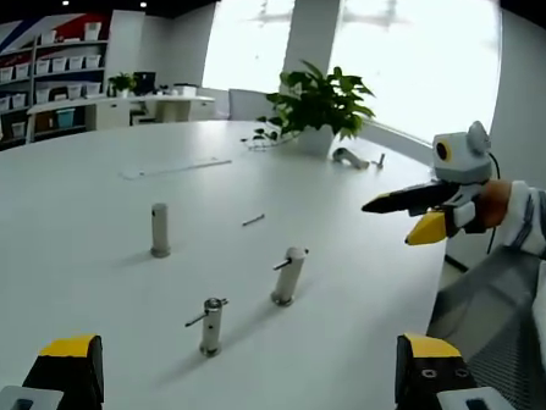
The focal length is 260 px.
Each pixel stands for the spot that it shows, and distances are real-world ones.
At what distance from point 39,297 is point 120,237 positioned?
0.14m

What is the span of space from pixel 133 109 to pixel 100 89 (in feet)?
3.52

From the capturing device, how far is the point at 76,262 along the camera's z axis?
240 millimetres

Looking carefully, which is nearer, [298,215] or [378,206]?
[378,206]

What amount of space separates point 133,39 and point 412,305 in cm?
585.7

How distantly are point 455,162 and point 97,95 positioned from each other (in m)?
4.55

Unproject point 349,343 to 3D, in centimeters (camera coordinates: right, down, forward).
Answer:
(8.4, 14.1, 23.2)

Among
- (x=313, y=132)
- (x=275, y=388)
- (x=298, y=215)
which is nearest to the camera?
(x=275, y=388)

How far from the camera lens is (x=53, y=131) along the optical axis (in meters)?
3.21

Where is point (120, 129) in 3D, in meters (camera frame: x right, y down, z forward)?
(-0.606, -0.320, 0.885)

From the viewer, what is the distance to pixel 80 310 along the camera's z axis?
0.19m

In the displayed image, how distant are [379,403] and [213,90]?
4.33m

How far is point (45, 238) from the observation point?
256mm

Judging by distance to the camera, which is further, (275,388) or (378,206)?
(378,206)

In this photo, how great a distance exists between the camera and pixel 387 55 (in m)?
2.10

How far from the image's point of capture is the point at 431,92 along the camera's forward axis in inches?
76.30

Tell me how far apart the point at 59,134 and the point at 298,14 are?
4340 millimetres

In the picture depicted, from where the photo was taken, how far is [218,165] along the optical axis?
0.64 meters

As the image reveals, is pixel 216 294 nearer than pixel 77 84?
Yes

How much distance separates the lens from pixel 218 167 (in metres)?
0.63

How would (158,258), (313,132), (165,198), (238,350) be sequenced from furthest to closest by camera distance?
(313,132) > (165,198) > (158,258) > (238,350)

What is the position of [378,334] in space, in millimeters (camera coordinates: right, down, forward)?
(122, 142, 247)

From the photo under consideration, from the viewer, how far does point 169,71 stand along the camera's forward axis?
4582 mm
